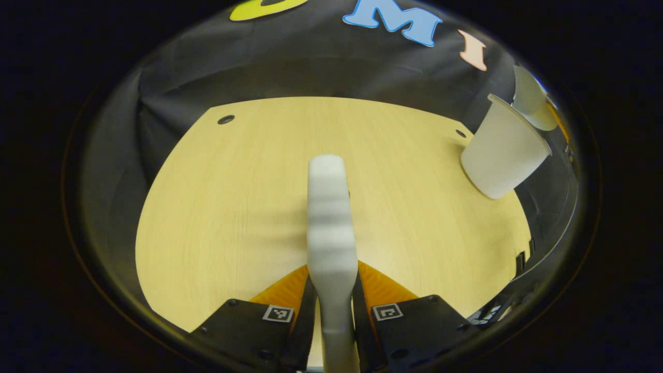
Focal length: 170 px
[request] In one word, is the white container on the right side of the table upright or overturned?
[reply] Upright
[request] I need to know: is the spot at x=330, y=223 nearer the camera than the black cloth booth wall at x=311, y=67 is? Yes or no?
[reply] Yes
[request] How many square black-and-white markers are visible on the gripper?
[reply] There are two square markers on the gripper.
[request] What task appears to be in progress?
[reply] Handling a long white object
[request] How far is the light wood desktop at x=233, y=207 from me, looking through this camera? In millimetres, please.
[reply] 239 mm
